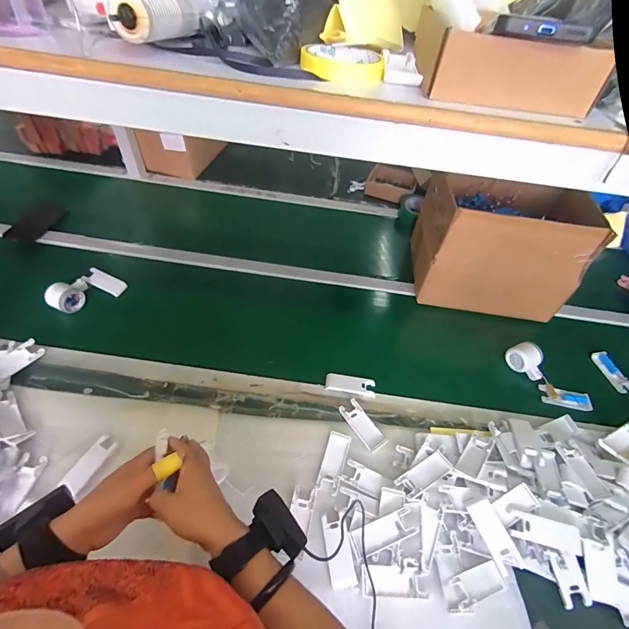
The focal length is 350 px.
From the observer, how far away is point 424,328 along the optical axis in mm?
904

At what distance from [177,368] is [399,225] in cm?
80.7

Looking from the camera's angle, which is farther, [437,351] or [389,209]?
[389,209]

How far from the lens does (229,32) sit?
1.324ft

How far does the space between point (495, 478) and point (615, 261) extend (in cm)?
91.0

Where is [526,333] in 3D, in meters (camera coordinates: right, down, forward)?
(0.533, 0.047, 0.877)

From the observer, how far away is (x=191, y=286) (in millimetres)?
886

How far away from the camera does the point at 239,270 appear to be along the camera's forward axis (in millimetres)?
931

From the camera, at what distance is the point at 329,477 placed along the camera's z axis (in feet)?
2.025

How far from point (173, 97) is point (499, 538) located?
722 millimetres

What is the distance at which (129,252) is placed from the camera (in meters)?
0.941

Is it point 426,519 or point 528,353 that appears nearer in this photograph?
point 426,519

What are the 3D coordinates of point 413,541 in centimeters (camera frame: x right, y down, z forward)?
(15.3, 35.0, 54.0)

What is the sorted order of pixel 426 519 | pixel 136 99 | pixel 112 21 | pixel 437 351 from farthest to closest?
pixel 437 351, pixel 426 519, pixel 136 99, pixel 112 21

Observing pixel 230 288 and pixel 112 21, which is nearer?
pixel 112 21

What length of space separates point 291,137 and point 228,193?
2.830 ft

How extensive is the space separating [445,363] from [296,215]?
63.6cm

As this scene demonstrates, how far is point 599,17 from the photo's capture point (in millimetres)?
348

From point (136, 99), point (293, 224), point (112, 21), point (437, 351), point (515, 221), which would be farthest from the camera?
point (293, 224)

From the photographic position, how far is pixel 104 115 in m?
0.359

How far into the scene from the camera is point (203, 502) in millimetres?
382

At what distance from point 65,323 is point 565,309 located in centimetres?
127.8

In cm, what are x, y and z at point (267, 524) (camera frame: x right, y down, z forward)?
(-5.1, 22.6, 37.8)
